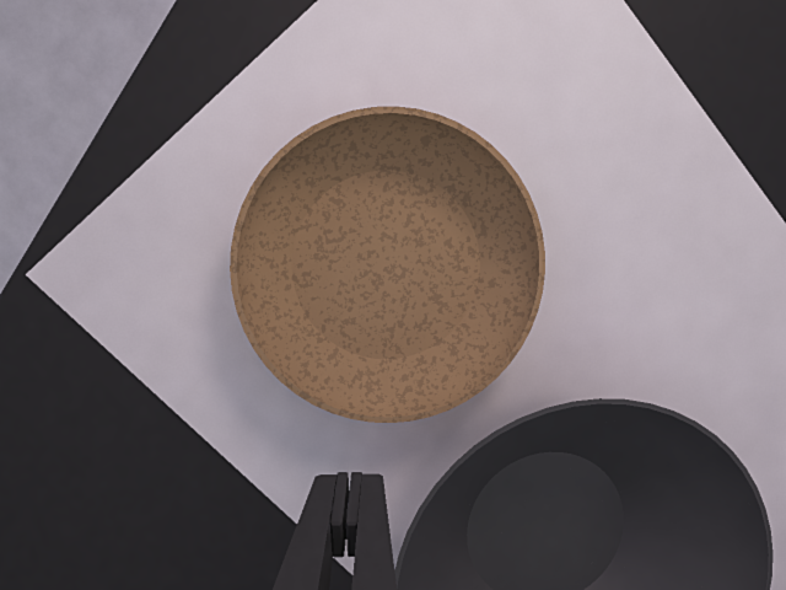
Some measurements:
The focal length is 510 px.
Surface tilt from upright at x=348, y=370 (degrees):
55
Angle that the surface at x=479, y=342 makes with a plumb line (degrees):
50
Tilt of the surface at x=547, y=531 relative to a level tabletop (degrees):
0
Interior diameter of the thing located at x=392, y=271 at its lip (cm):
13
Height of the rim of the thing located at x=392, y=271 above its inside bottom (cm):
2
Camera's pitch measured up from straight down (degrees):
10
